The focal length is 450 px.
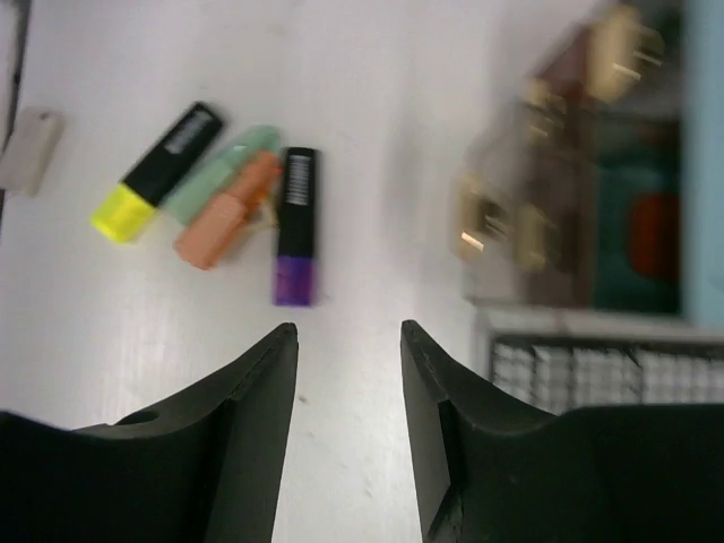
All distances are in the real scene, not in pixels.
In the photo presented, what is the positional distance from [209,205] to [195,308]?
7.0cm

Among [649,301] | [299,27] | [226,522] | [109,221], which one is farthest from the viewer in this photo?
[299,27]

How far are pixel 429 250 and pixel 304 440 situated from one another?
15.4 cm

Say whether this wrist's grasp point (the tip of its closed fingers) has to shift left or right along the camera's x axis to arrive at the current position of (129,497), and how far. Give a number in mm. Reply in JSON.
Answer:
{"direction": "left", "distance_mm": 21}

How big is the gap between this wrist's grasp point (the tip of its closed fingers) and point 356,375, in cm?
16.2

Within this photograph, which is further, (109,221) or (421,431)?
(109,221)

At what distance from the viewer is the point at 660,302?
0.733 ft

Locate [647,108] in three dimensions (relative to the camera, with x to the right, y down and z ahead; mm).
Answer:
(123, -72, 192)

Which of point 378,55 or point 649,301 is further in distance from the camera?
point 378,55

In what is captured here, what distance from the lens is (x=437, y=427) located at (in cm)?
7.1

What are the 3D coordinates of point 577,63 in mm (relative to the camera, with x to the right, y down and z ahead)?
(119, -118, 247)

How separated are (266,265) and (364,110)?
12.5 centimetres

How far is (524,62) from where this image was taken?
313 mm

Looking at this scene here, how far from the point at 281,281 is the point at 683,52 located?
22.9cm

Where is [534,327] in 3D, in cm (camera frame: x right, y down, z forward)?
(11.9, 3.7, 31.2)

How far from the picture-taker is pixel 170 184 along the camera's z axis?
0.284 meters

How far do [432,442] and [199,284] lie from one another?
0.829ft

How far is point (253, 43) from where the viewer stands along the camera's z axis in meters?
0.300

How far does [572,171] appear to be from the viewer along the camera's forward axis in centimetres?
25.0

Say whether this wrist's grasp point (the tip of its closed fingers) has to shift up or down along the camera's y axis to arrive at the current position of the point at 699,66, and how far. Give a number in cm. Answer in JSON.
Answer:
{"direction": "up", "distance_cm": 9.8}

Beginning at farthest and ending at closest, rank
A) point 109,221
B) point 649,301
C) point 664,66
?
point 109,221, point 649,301, point 664,66

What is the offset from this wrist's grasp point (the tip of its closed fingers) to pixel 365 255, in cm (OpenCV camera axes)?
(0.6, -3.2, 15.5)

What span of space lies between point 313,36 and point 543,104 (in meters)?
0.159

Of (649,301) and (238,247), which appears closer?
(649,301)

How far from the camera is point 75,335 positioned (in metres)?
0.289

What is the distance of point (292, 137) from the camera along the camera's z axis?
30.1 centimetres

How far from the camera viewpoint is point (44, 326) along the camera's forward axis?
28.8cm
